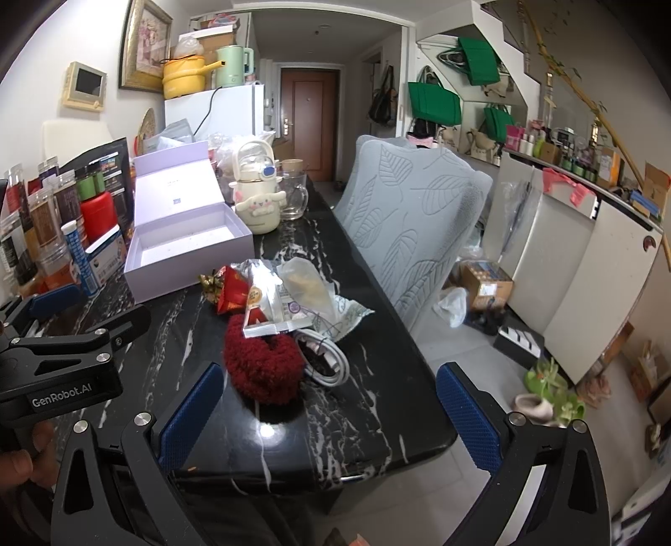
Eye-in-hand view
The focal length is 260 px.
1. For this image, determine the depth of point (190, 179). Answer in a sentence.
Point (190, 179) sits about 552 mm away.
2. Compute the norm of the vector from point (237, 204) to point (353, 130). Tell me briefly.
Estimated: 3420 mm.
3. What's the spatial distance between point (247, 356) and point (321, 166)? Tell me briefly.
~4167 mm
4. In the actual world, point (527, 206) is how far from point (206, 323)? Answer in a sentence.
That's roughly 1618 mm.
